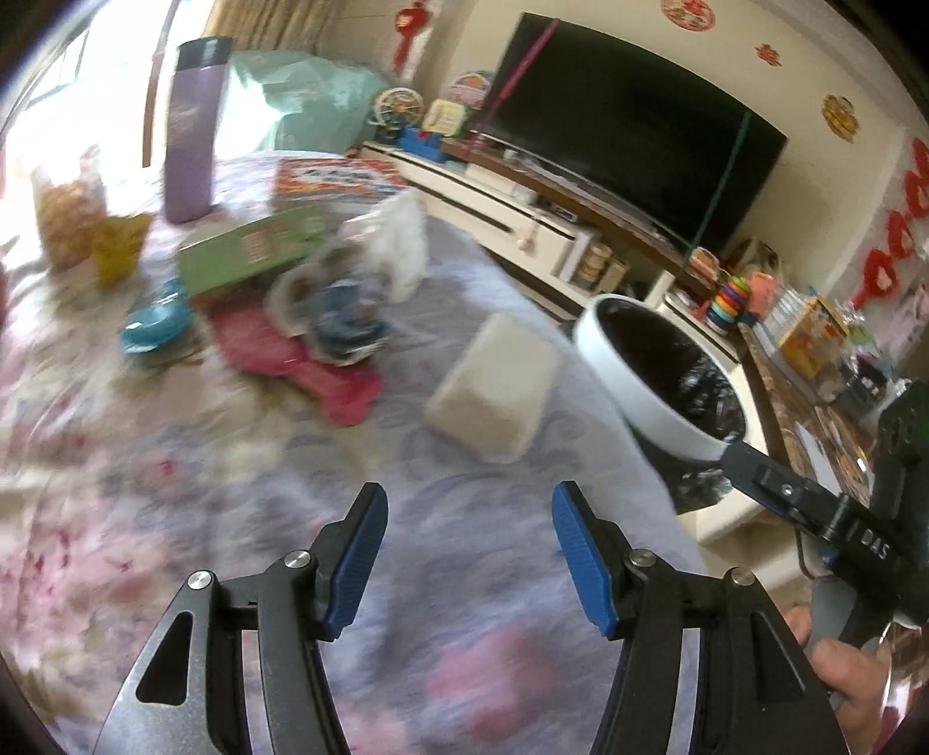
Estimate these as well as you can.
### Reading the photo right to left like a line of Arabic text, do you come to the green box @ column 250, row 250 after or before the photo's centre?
after

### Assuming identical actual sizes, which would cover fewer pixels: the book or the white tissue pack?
the book

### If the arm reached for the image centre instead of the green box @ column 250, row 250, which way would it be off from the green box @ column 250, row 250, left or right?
right

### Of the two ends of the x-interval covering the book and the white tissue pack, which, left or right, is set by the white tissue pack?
right

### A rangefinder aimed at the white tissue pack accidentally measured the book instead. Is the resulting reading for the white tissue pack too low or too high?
too high

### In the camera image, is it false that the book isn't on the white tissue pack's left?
yes

